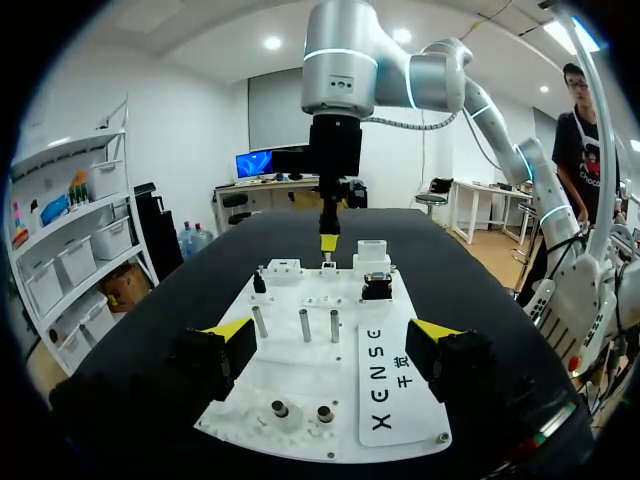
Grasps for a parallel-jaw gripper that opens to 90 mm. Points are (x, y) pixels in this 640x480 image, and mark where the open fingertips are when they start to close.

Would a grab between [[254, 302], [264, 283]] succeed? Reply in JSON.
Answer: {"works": true}

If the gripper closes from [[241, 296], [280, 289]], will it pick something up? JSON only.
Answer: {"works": true}

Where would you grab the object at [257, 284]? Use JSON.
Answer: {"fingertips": [[253, 303], [267, 283]]}

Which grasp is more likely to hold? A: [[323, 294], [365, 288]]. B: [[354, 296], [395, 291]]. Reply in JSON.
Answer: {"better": "B", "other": "slips"}

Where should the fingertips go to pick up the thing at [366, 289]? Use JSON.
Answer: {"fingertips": [[349, 296], [401, 292]]}

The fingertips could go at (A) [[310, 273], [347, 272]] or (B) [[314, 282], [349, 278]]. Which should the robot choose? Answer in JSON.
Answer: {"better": "A", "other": "misses"}

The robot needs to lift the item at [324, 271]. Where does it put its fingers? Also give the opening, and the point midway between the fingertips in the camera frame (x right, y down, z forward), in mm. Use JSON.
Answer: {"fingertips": [[316, 272], [342, 273]], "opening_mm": 43, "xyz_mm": [0, 48, 348]}

